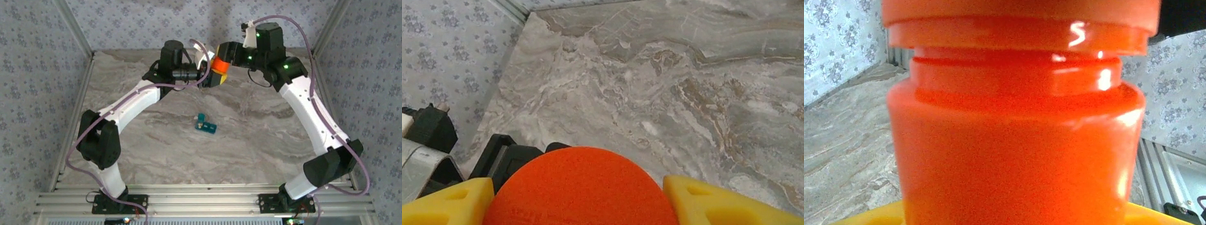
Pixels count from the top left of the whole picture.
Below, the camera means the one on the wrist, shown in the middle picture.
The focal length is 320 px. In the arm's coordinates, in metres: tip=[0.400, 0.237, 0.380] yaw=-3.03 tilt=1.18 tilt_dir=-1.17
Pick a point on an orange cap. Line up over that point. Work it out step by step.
Orange cap: pixel (581, 212)
Going straight down, the gripper lands at: (576, 195)
Gap right in the image ≈ 0.010 m
Gap up in the image ≈ -0.008 m
Image right, in the arm's axes = (cos(yaw), sin(yaw)) = (cos(-3.03), sin(-3.03)) = (-0.994, -0.111)
Image up, in the arm's axes = (-sin(yaw), cos(yaw)) = (0.111, -0.994)
Move = gap right × image right + gap up × image up = 0.010 × (-0.994, -0.111) + (-0.008) × (0.111, -0.994) = (-0.011, 0.007) m
New position = tip + move = (0.400, 0.237) + (-0.011, 0.007) = (0.389, 0.244) m
Length of the move = √((-0.011)² + 0.007²) = 0.013 m
Lined up already (within 0.02 m)? 0.013 < 0.02, so yes
